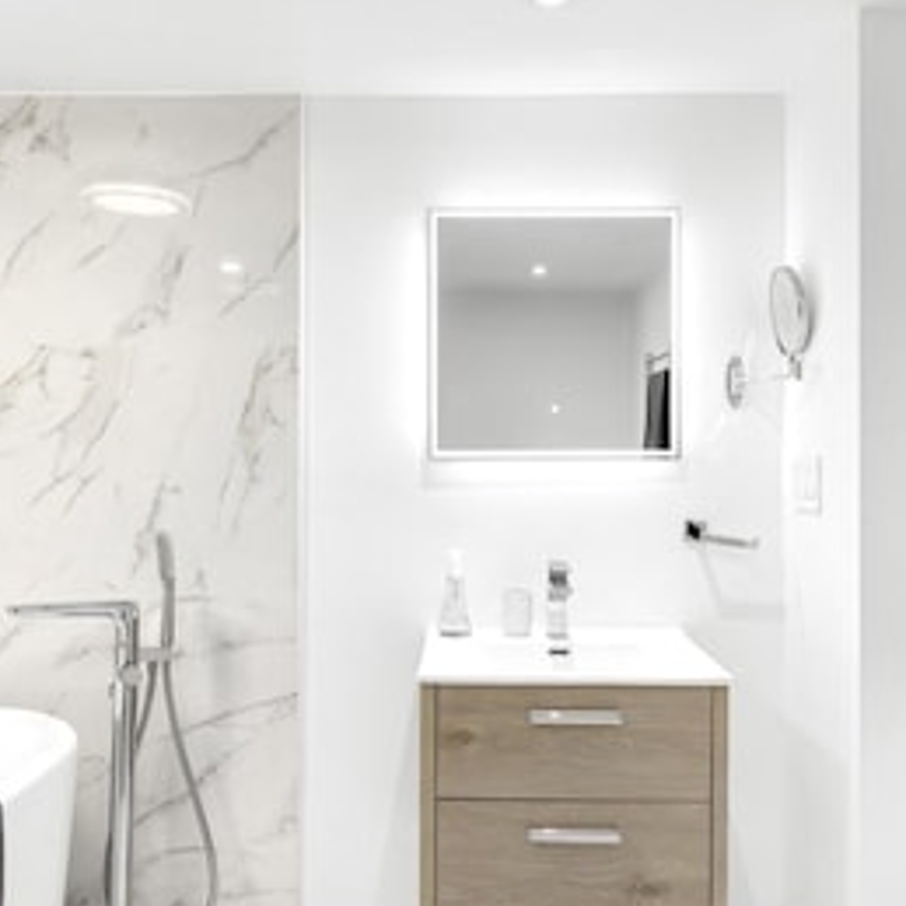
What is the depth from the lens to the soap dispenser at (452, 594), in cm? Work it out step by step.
Edges: (454, 550), (454, 638)
Actual size parallel to the image plane ≈ 20.6 cm
Size in the image = 638 − 550 = 88 px
Focal length ≈ 1110 px
Depth = focal length × actual size ÷ size in the image = 1110 × 20.6 ÷ 88 = 259.8 cm
